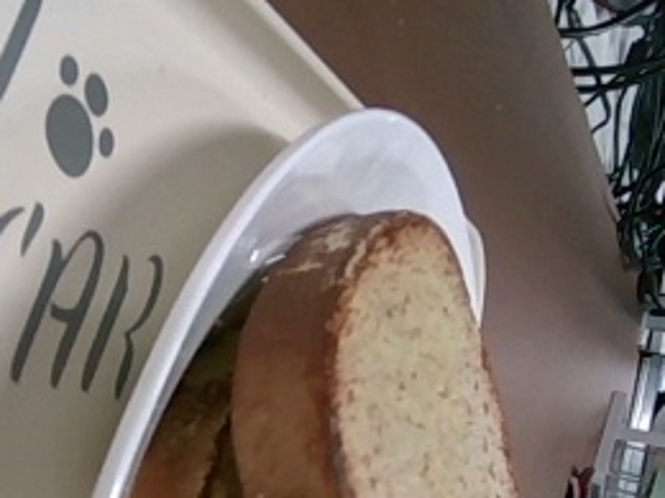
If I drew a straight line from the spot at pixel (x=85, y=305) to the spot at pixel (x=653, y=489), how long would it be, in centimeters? about 97.8 centimeters
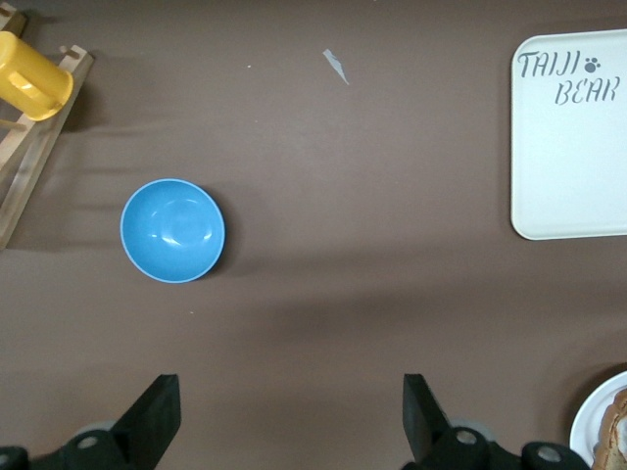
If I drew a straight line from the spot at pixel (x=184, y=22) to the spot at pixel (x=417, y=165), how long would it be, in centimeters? about 36.5 centimeters
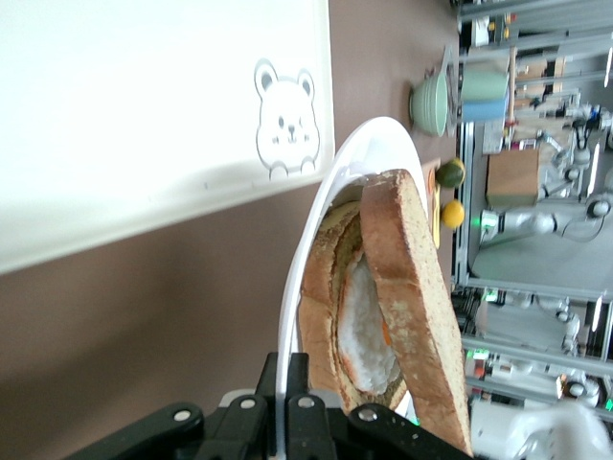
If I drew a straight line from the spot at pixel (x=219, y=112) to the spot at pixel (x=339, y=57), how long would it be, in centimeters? about 23.0 centimeters
